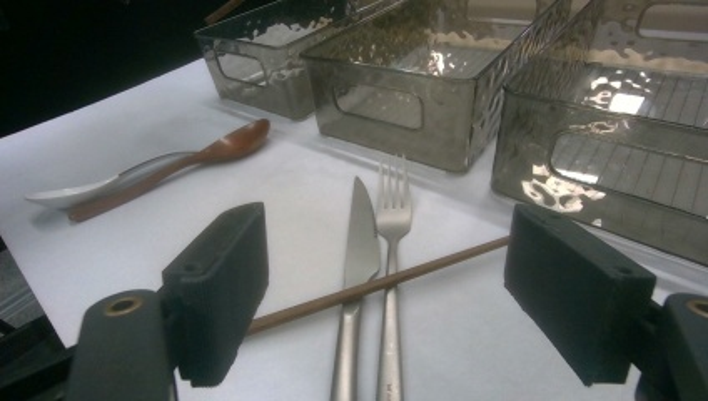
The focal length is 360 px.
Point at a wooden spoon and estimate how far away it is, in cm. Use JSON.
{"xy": [242, 142], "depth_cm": 33.1}
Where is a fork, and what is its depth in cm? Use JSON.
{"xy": [394, 208], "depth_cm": 25.8}
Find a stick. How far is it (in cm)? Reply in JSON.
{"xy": [266, 321], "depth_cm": 19.2}
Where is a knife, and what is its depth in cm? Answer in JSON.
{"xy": [363, 256], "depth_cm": 22.6}
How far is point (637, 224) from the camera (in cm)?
20.0
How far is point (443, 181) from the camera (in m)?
0.275
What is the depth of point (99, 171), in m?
0.351
